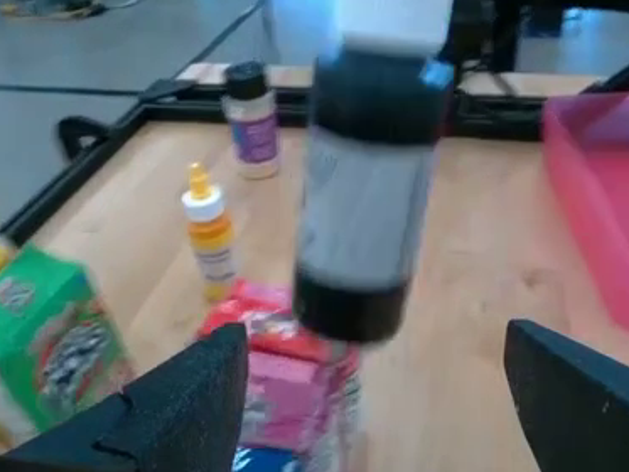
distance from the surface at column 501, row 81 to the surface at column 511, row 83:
35 millimetres
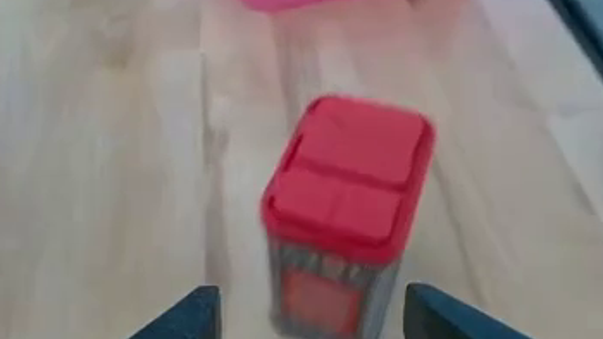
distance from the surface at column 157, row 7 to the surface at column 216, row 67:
80 millimetres
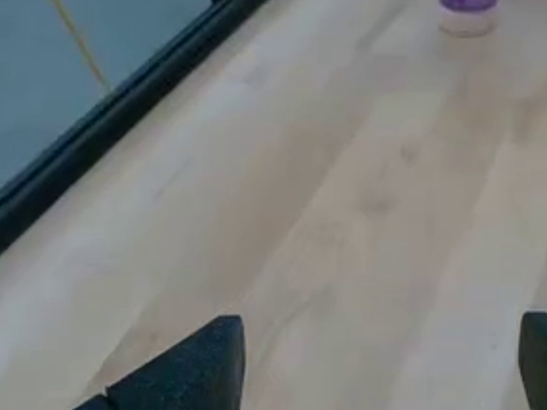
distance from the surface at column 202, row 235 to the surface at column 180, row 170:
65 millimetres
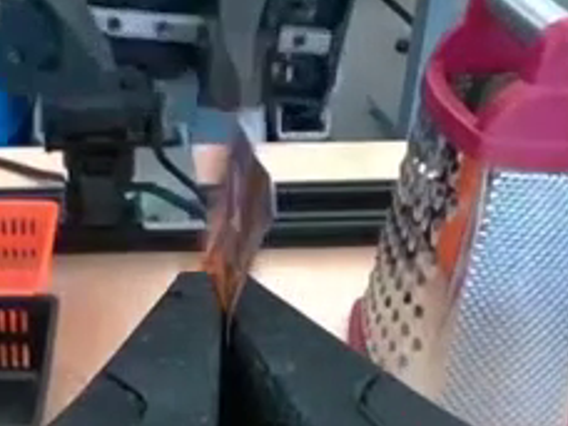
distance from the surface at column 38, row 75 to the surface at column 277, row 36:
101 millimetres
